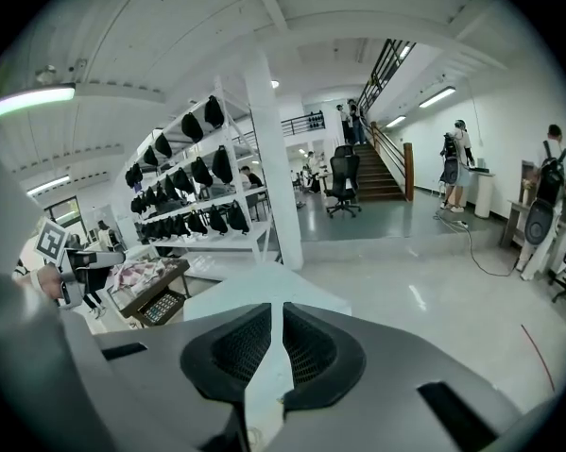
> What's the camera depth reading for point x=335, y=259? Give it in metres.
1.69 m.
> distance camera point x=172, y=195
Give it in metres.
Maybe 1.20 m.
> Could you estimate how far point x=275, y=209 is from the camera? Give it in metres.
The depth is 1.51 m.
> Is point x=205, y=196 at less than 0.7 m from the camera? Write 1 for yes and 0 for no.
0
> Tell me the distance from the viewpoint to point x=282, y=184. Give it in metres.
1.43 m, roughly.
